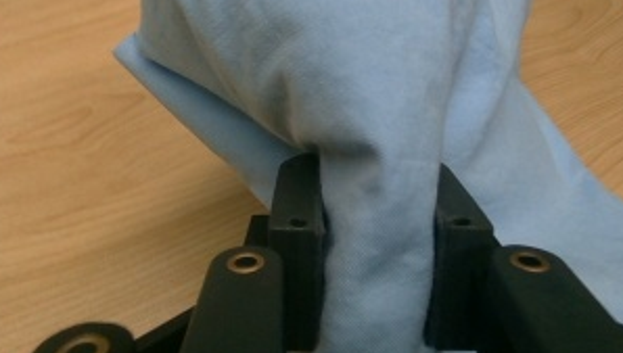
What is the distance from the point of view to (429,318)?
0.082 meters

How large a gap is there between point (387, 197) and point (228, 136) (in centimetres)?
5.7

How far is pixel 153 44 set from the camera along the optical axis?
0.114 meters

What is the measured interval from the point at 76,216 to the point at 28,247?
0.065 feet

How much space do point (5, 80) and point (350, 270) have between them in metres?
0.214

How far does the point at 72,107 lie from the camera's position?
0.212 m

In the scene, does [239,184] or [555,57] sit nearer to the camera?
[239,184]

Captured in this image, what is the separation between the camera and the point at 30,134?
0.199 m

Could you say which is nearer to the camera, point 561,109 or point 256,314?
point 256,314

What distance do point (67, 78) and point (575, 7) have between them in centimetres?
35.8

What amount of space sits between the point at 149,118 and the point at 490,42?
0.160 m

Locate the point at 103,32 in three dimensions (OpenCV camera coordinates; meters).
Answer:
(-0.114, -0.079, 0.245)

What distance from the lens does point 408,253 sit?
79 mm

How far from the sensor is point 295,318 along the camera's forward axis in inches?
3.13

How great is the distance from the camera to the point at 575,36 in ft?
1.053

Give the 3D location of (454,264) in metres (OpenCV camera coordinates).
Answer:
(0.024, 0.015, 0.078)

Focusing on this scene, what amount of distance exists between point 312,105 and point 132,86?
0.561ft

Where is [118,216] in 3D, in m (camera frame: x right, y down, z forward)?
(-0.078, 0.016, 0.183)

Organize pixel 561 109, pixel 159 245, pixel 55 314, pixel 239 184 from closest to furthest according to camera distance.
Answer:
pixel 55 314
pixel 159 245
pixel 239 184
pixel 561 109

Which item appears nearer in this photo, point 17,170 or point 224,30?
point 224,30

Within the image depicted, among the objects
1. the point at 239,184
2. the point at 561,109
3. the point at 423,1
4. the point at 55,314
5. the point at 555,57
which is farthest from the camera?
the point at 555,57

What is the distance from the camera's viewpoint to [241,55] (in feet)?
0.297

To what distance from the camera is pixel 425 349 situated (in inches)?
3.26
